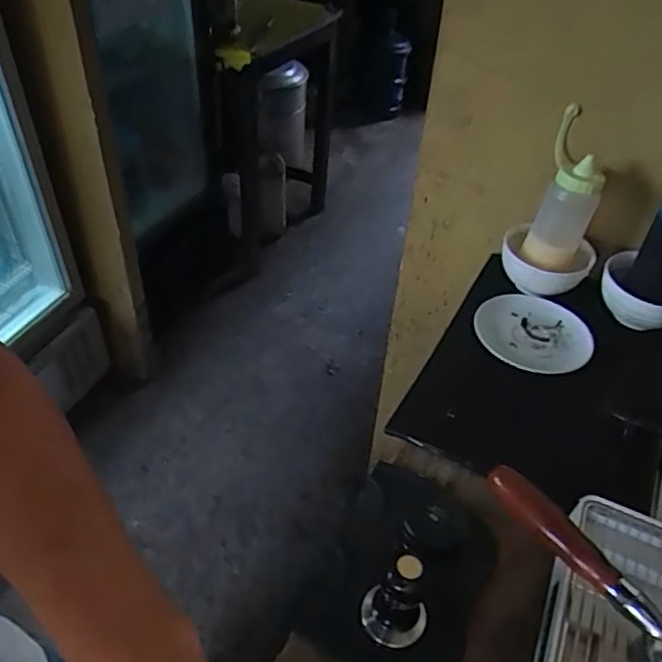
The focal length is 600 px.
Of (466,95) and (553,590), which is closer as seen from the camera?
(553,590)

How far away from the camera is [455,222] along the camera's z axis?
1092mm

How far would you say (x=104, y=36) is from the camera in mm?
1328

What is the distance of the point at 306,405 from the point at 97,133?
0.889m

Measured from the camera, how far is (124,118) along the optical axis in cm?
147.8

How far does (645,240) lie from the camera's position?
87.2cm

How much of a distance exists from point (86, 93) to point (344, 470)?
3.310ft

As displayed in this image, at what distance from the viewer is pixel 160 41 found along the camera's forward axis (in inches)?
55.35

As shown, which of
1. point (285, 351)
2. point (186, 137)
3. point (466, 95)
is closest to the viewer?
point (466, 95)

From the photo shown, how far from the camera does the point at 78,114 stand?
1193mm

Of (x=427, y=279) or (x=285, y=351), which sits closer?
(x=427, y=279)

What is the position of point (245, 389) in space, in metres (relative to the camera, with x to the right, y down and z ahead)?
(-0.255, 0.178, 1.779)

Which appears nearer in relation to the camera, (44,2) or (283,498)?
(44,2)

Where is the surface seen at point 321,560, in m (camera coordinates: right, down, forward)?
(-0.022, 0.511, 1.318)

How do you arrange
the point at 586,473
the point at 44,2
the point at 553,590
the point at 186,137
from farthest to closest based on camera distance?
the point at 186,137 > the point at 44,2 > the point at 586,473 > the point at 553,590

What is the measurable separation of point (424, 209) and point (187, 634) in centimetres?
88.9

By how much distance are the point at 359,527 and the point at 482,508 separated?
31.11 inches

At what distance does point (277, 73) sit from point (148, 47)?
1175 millimetres

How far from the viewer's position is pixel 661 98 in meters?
0.841

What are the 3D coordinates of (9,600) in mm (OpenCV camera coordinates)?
(-245, 205, 440)

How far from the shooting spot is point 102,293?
1.501 metres

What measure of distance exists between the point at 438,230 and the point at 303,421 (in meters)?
0.789

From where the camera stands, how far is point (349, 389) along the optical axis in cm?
171.5
